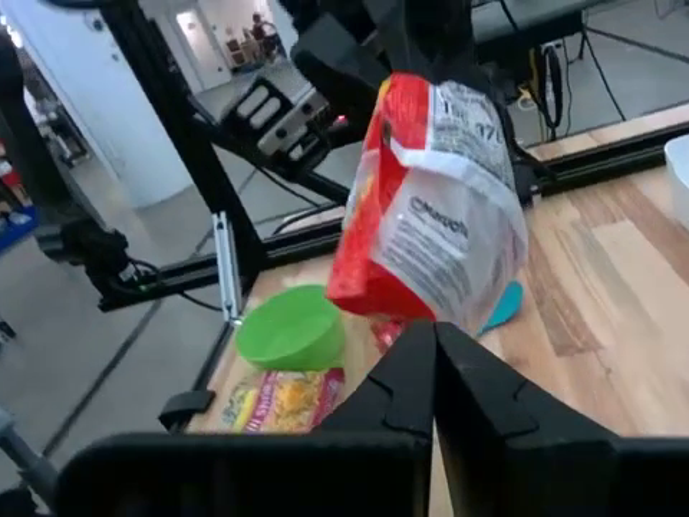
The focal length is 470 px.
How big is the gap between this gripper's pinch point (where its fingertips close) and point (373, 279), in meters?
0.032

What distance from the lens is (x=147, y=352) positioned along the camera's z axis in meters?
2.438

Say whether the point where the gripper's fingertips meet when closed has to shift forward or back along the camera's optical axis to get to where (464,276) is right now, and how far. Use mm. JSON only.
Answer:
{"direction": "forward", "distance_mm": 31}

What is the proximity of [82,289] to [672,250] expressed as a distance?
12.309 feet

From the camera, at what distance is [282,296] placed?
547 mm

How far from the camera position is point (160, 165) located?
3.953 m

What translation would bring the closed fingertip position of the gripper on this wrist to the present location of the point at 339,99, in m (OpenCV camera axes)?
(-0.023, -0.098, 0.126)

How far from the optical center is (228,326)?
62.5 centimetres

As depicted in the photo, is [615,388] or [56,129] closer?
[615,388]

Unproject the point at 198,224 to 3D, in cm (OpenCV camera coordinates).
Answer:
(-100.8, -23.6, 338.0)

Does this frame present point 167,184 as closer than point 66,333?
No

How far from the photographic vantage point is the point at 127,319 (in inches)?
111.68

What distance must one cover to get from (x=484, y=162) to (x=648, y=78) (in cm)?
394.6

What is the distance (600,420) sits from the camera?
322mm

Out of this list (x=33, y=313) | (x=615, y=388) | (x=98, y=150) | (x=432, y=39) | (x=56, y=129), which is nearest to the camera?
(x=432, y=39)

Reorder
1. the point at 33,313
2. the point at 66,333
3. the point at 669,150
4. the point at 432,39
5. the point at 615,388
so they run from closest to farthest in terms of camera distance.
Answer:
the point at 432,39 → the point at 615,388 → the point at 669,150 → the point at 66,333 → the point at 33,313

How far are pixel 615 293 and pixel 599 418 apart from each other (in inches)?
5.70

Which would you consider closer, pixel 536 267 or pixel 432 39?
pixel 432 39

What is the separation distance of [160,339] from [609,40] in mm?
4653

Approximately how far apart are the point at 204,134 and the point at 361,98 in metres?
0.453

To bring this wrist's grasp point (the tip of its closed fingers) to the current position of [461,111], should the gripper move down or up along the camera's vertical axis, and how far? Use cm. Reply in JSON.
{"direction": "up", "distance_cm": 6.9}

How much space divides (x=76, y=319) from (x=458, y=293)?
3.425 meters

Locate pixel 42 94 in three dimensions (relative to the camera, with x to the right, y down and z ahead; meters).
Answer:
(-2.523, -1.382, 4.165)

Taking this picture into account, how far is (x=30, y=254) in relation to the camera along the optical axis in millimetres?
4478

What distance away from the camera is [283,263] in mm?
720

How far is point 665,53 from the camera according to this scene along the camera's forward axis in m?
3.493

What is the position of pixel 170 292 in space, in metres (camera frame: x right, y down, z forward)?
(-0.275, 0.054, 0.772)
